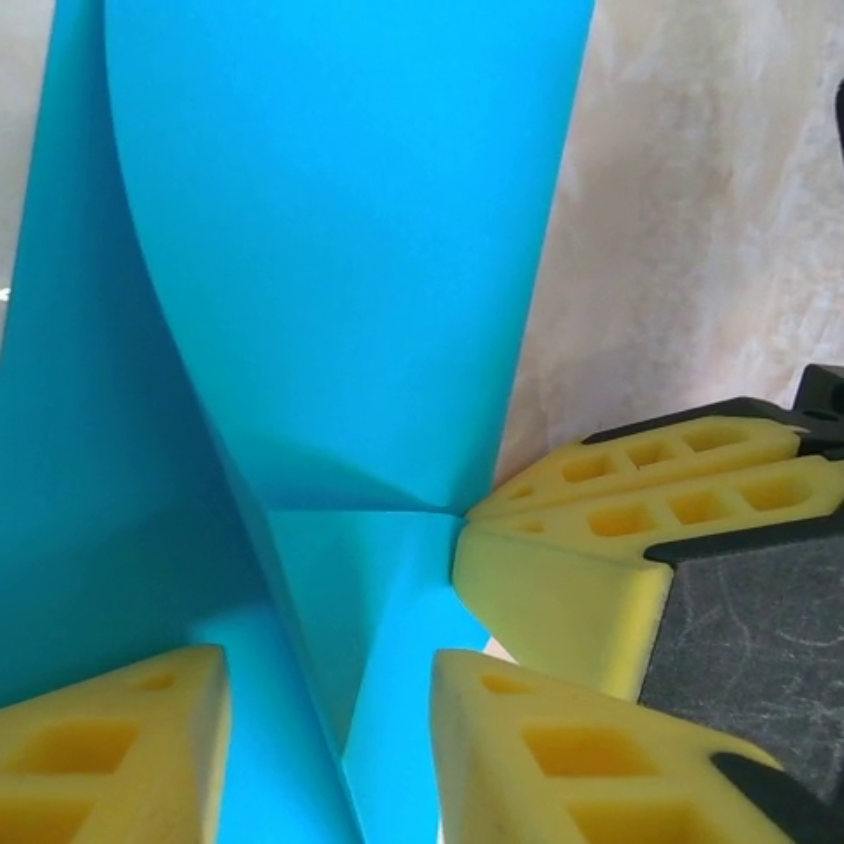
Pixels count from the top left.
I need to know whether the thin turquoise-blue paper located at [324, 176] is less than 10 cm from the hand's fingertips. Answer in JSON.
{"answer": true}

